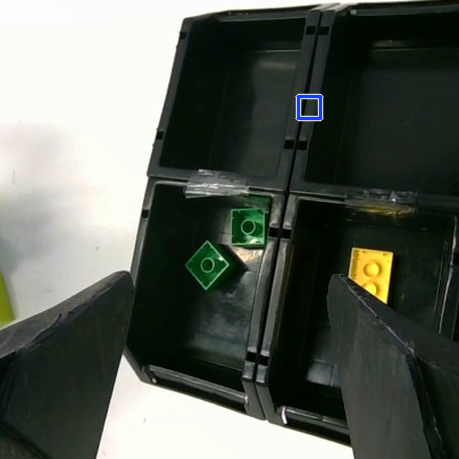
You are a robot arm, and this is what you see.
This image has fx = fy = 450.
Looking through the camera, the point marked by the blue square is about 32 centimeters away.
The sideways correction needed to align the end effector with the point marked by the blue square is 5 centimeters right.
